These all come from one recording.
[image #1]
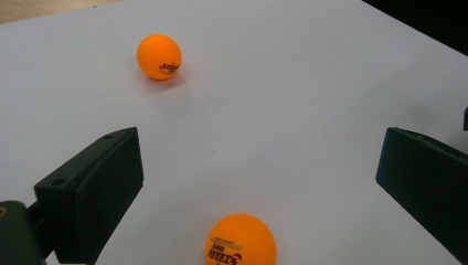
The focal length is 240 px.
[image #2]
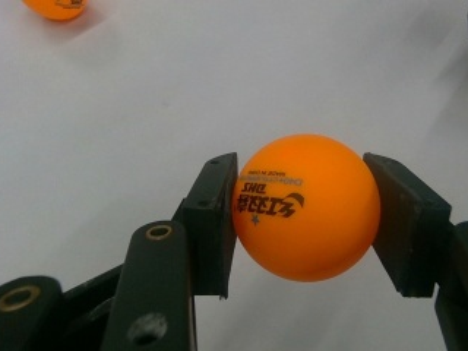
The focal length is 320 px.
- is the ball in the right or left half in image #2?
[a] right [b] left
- a
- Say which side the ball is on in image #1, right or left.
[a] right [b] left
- b
